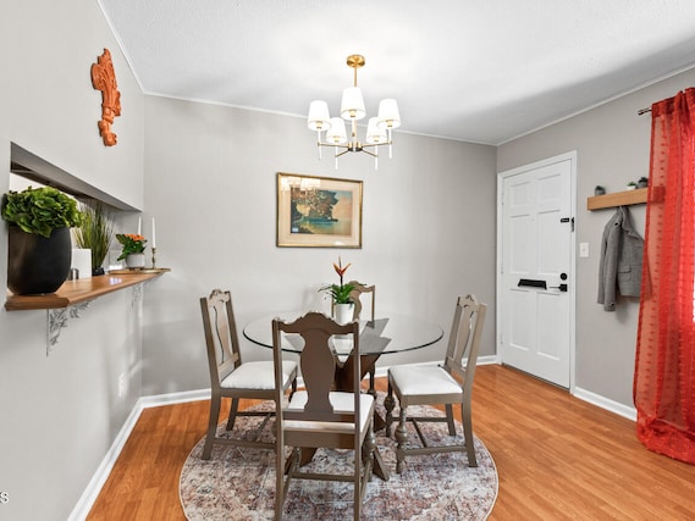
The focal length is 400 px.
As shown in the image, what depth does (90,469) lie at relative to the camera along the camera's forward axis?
201 centimetres

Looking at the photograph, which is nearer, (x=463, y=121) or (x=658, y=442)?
(x=658, y=442)

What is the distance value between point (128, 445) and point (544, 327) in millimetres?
3562

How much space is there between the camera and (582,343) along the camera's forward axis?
3389 millimetres

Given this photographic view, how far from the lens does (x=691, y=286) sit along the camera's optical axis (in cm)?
241

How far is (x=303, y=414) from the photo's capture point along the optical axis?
1.79 m

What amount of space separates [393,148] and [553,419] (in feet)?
9.17

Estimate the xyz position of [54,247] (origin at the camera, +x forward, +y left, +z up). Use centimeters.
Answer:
(123, 89, 4)

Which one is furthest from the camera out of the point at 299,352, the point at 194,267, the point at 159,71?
the point at 194,267

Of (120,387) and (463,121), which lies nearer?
(120,387)

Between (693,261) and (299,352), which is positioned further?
(693,261)

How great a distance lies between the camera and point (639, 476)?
2159 millimetres

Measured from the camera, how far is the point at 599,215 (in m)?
3.21

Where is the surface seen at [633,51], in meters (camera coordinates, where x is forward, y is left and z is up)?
(2.44, -1.80, 1.32)

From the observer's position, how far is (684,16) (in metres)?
2.06

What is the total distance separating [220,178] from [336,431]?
2414 mm

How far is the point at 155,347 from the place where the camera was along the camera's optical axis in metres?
3.27

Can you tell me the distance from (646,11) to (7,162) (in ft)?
9.50

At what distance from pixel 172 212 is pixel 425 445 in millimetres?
2585

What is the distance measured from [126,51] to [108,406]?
2.20 metres

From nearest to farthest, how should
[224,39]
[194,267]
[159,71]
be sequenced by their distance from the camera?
[224,39] < [159,71] < [194,267]

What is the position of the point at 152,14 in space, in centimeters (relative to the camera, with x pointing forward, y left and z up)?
(217, 105, 133)

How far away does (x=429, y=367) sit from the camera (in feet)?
8.50
